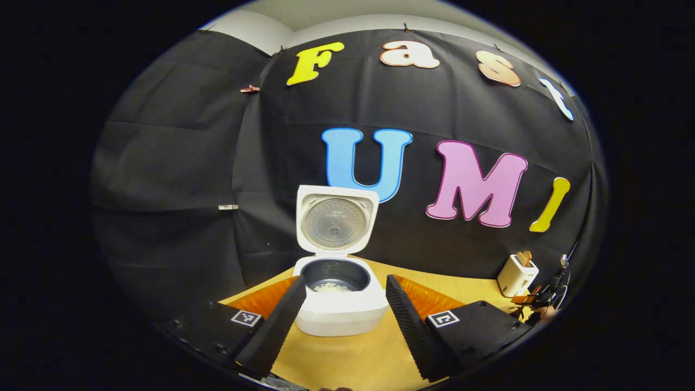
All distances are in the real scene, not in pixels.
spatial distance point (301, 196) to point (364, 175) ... 25.8 cm.
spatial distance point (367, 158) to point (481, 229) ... 53.5 cm.
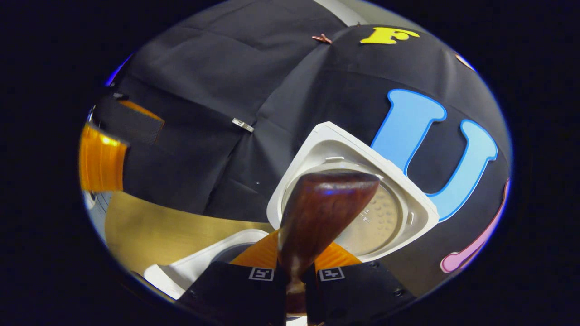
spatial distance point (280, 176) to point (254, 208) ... 16.4 cm.
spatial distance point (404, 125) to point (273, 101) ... 26.8 cm.
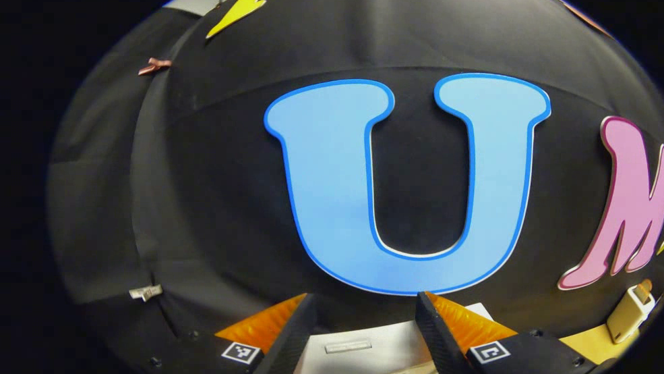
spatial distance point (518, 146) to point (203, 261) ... 63.8 cm.
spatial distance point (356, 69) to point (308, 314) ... 26.1 cm.
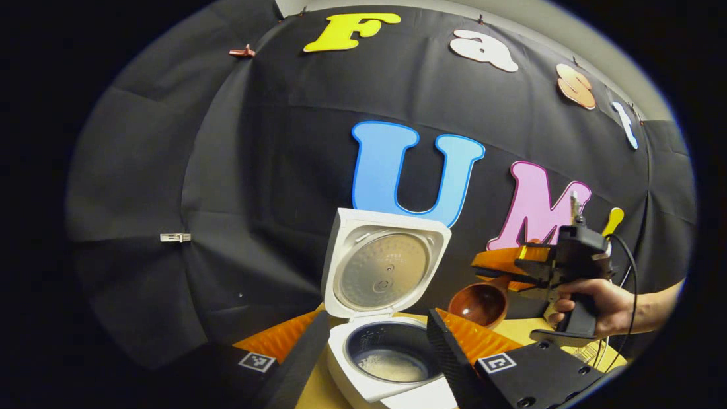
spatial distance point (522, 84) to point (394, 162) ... 49.6 cm.
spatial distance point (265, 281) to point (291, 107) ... 62.4 cm.
